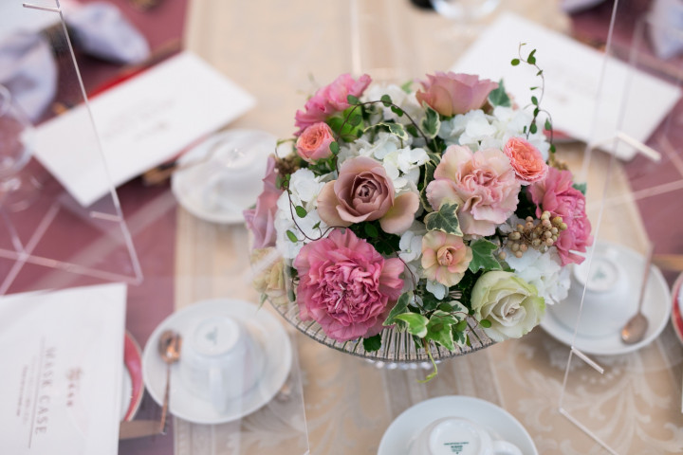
From the image, the width of the white saucer @ (235, 407) is estimated at 14 centimeters.
From the image, the width of the white teacup @ (220, 360) is estimated at 9 centimeters.
From the image, the width of the small printed card @ (573, 82) is estimated at 10 centimeters.
From the image, the width of the white card with text @ (138, 125) is estimated at 10 centimeters.
From the image, the width of the pink carnation @ (346, 285) is estimated at 8 centimeters.
Physically, the small printed card @ (573, 82) is about 24 centimeters in length.
